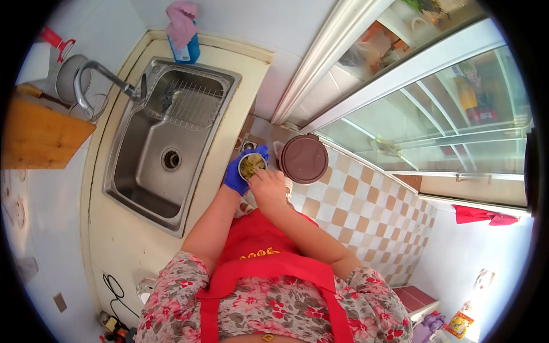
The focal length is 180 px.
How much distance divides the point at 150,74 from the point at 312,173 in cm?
100.6

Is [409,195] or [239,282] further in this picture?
[409,195]

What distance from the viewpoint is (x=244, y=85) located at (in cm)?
55.5

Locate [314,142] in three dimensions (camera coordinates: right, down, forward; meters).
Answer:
(0.274, -0.189, 1.038)

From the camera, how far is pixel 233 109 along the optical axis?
0.56 m

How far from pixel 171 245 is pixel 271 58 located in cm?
76.4

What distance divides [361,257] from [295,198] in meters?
0.94

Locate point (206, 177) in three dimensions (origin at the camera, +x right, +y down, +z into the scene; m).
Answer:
(-0.207, 0.014, 0.547)

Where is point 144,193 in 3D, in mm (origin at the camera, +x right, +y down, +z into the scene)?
(-553, 88, 632)

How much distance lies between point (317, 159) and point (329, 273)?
870 mm

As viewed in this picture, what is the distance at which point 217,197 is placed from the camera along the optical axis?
1.419ft

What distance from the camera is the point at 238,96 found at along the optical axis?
1.815 ft

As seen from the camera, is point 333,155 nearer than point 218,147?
No

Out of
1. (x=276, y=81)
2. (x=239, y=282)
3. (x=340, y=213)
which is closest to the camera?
(x=239, y=282)

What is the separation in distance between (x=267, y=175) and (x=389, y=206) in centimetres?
167.9

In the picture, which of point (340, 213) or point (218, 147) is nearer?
point (218, 147)

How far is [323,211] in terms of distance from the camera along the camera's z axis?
138.6 centimetres

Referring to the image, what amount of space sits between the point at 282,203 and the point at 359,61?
573mm

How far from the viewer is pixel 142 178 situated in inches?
27.00

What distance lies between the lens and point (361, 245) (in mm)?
1416

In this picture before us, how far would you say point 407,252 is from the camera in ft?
5.08

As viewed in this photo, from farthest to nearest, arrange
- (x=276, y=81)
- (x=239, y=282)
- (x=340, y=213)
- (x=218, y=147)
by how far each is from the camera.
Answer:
(x=340, y=213)
(x=276, y=81)
(x=218, y=147)
(x=239, y=282)

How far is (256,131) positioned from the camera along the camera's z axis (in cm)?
134.1
